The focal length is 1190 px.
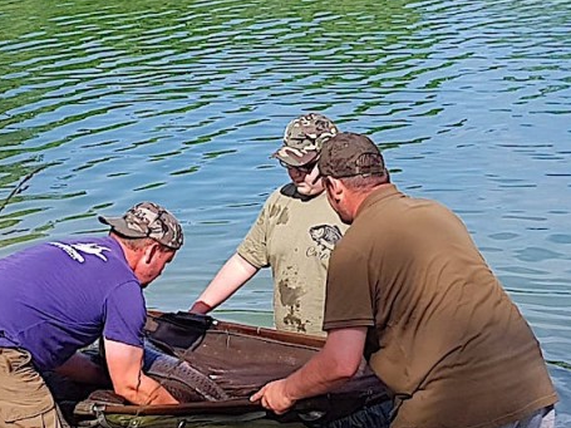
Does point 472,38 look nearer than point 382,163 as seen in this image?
No

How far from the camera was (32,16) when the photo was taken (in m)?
27.0

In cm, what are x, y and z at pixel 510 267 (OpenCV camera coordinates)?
(184, 44, 984)

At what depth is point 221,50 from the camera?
70.7ft

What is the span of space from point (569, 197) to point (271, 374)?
5.75 metres

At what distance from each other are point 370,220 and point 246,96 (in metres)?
12.7

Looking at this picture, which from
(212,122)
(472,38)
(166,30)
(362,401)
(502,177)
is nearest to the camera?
(362,401)

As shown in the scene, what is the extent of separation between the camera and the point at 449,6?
24.0 m

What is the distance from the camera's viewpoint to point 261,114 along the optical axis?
16194 millimetres

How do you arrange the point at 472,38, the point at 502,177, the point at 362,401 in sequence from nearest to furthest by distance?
the point at 362,401 < the point at 502,177 < the point at 472,38

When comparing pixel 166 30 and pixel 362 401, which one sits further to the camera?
pixel 166 30

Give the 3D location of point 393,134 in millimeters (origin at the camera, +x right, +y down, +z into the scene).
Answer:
(1306, -956, 14530)

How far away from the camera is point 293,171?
675 centimetres

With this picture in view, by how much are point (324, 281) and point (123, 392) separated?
1401 mm

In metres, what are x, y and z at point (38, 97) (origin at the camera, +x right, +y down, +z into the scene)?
(-3.81, -1.80, 18.30)

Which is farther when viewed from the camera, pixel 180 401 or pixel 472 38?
pixel 472 38

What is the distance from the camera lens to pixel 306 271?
22.5 ft

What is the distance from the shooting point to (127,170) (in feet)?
45.4

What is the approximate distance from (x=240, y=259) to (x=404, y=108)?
9008mm

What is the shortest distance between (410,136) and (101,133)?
4.16 m

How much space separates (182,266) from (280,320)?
341 centimetres

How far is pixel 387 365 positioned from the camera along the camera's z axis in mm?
5080

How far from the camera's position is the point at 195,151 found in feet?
47.6
